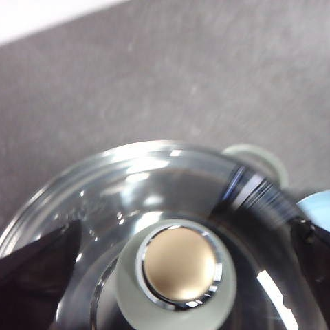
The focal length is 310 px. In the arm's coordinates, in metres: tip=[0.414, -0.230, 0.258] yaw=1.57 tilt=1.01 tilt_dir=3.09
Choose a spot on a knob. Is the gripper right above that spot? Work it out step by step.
Knob: at (177, 274)
Going straight down, the gripper lands at: (181, 265)
Gap right in the image: about -0.002 m
Gap up in the image: about -0.004 m
Image right, in the arm's axes = (cos(yaw), sin(yaw)) = (cos(1.57), sin(1.57)) = (0.001, 1.000)
Image up, in the arm's axes = (-sin(yaw), cos(yaw)) = (-1.000, 0.001)
Move = gap right * image right + gap up * image up = -0.002 * (0.001, 1.000) + (-0.004) * (-1.000, 0.001) = (0.004, -0.002) m
Target = tip + move = (0.414, -0.230) + (0.004, -0.002) = (0.418, -0.232) m
Distance to move = sqrt(0.004^2 + (-0.002)^2) = 0.004 m
Lined up (within 0.02 m)? 0.004 < 0.02, so yes
